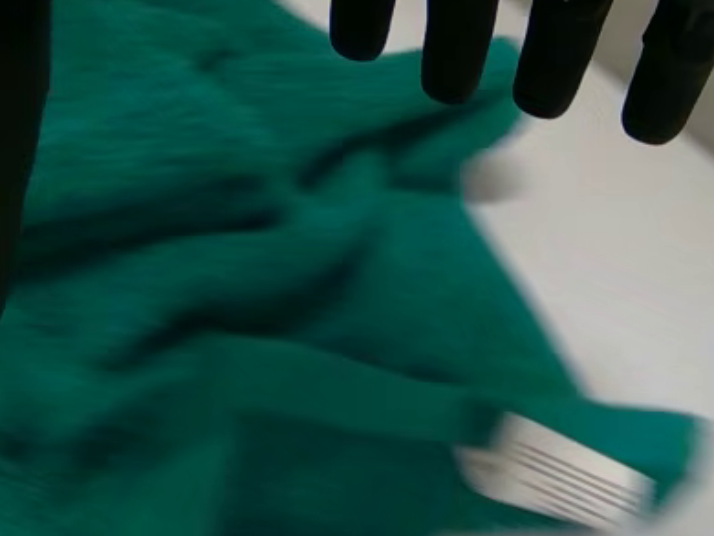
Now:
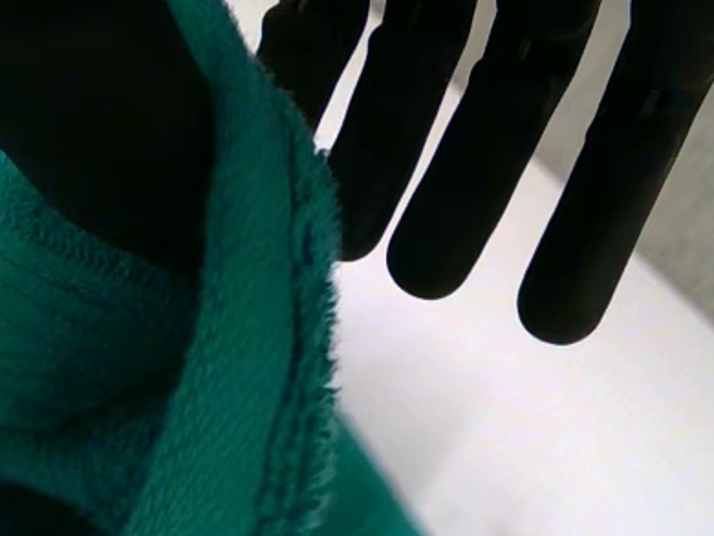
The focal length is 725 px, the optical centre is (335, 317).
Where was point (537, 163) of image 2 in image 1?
out of view
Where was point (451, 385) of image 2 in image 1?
out of view
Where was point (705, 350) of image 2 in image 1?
out of view
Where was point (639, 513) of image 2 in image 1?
out of view
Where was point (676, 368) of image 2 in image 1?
out of view
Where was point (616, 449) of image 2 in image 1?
out of view
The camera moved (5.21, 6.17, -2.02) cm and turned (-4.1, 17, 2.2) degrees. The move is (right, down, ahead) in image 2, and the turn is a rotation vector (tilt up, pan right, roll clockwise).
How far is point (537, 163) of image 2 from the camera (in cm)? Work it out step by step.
Same point in image 1: out of view, so can't triangulate
Depth by eye: about 60.2 cm
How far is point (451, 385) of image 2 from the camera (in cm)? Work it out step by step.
Same point in image 1: out of view, so can't triangulate
Depth by eye: about 31.9 cm
